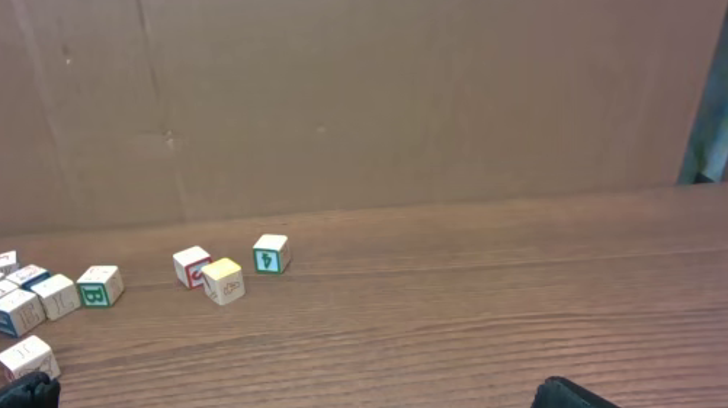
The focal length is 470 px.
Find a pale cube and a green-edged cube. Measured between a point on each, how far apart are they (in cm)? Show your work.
Pale cube: at (55, 291), depth ≈ 44.8 cm
Green-edged cube: at (272, 247), depth ≈ 49.0 cm
Gap in the image plane ≈ 20.8 cm
Depth gap = 49.0 − 44.8 = 4.2 cm
Straight-line distance = √(gap in the image plane² + depth gap²) = √(20.8² + 4.2²) = 21.2 cm
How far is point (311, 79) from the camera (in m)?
0.562
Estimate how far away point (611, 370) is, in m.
0.338
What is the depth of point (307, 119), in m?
0.585
